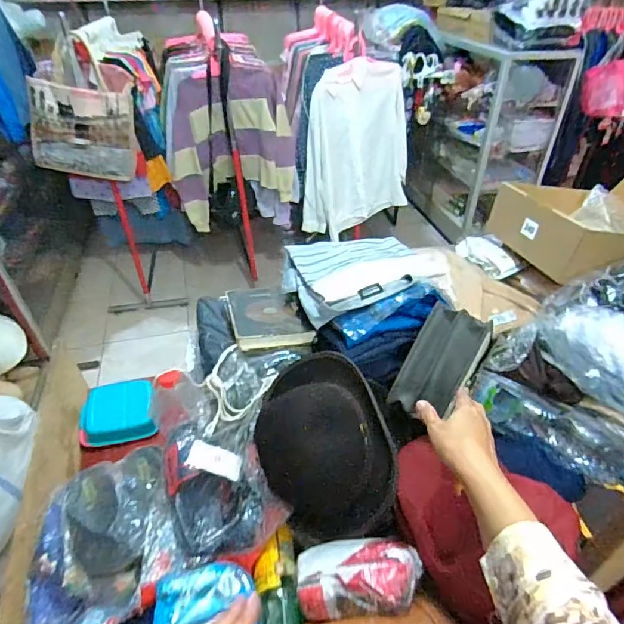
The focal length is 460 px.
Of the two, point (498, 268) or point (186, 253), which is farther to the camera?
point (186, 253)

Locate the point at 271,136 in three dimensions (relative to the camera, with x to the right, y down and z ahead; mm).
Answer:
(-173, -752, 2042)

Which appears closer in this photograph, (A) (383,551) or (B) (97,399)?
(A) (383,551)

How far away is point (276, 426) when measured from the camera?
0.650 m

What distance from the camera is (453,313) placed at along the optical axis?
0.711 metres

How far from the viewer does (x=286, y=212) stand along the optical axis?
2.245m

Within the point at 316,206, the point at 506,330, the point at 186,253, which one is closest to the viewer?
the point at 506,330

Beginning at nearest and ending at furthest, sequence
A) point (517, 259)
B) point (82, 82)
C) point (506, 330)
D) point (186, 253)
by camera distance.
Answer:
point (506, 330) → point (517, 259) → point (82, 82) → point (186, 253)

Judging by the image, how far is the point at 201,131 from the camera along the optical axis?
206.0 cm

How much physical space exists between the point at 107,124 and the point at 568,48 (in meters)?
2.057

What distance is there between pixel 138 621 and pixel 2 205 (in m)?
2.146

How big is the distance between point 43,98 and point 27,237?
76.5 cm

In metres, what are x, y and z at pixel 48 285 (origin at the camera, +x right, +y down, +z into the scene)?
(-1.398, -0.137, 2.461)

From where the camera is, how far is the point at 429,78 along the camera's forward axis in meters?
2.518

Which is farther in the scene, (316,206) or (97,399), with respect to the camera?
(316,206)

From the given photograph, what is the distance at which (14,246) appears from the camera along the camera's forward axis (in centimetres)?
224.1

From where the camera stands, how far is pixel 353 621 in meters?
0.516

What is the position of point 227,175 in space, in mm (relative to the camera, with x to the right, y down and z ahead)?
(-387, -621, 2163)

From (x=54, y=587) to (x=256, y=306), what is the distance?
565mm

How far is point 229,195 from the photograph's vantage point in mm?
2224

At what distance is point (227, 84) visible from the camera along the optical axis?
1.947m

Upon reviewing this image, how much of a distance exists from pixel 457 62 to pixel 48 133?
6.681 feet

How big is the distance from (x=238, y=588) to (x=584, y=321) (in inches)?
26.01
